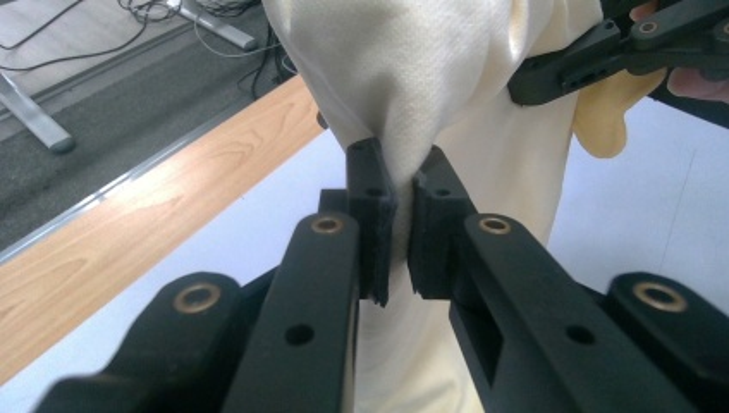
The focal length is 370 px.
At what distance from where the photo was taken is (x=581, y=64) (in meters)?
0.14

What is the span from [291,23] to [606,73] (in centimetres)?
11.6

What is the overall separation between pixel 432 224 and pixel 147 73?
1.59 meters

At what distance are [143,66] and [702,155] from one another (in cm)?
161.4

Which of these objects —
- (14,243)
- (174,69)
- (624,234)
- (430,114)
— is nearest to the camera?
(430,114)

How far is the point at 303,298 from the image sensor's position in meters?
0.06

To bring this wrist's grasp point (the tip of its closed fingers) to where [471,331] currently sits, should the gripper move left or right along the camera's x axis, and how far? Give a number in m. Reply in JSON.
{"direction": "right", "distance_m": 0.018}

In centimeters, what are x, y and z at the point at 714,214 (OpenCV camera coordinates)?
(31.4, 0.7, 33.3)

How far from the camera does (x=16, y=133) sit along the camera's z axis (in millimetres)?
1129

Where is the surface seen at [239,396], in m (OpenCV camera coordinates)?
(-0.015, 0.023, 0.045)

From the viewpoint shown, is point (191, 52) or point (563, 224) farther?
point (191, 52)

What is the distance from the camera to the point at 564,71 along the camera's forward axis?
0.14 m

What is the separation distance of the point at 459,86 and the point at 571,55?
60mm

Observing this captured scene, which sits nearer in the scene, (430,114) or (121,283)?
(430,114)

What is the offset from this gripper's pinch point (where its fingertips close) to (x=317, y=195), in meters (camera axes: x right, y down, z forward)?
(-0.044, -0.005, 0.205)

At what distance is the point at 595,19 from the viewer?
136 millimetres

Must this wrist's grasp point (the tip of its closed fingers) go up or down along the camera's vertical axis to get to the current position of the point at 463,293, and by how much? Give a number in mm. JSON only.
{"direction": "down", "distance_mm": 24}

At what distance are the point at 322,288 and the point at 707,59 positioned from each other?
14.5 centimetres

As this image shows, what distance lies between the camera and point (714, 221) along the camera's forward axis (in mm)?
329

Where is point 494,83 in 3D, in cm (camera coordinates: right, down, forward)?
(4.1, -3.9, 11.8)

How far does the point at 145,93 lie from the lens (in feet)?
4.25

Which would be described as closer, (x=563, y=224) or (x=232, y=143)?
(x=563, y=224)

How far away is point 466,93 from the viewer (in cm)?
10.9

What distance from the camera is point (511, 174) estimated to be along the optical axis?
183mm

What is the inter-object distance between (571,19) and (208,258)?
257 millimetres

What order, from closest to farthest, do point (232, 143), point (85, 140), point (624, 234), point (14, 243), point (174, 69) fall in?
point (624, 234), point (232, 143), point (14, 243), point (85, 140), point (174, 69)

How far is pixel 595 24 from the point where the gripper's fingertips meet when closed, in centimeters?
10.5
